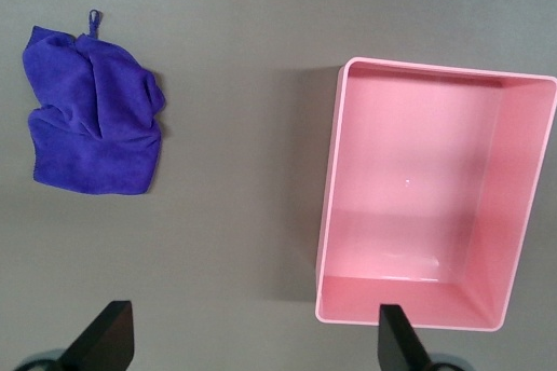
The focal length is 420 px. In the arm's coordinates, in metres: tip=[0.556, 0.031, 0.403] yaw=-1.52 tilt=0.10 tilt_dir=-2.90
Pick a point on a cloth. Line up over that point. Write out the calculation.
Cloth: at (96, 137)
Spot straight below the gripper: (270, 140)
Gap right in the picture ≈ -0.209 m
Gap up in the picture ≈ 0.017 m
Picture right, in the arm's axes = (cos(yaw), sin(yaw)) = (cos(-1.52), sin(-1.52)) = (0.051, -0.999)
Picture up, in the arm's axes = (-sin(yaw), cos(yaw)) = (0.999, 0.051)
Move = gap right · picture right + gap up · picture up = -0.209 · (0.051, -0.999) + 0.017 · (0.999, 0.051) = (0.006, 0.210) m
Goal = tip + move = (0.556, 0.031) + (0.006, 0.210) = (0.562, 0.241) m
Distance to move = √(0.006² + 0.210²) = 0.210 m
Lined up before the move (within 0.02 m)? 0.210 ≥ 0.02, so no
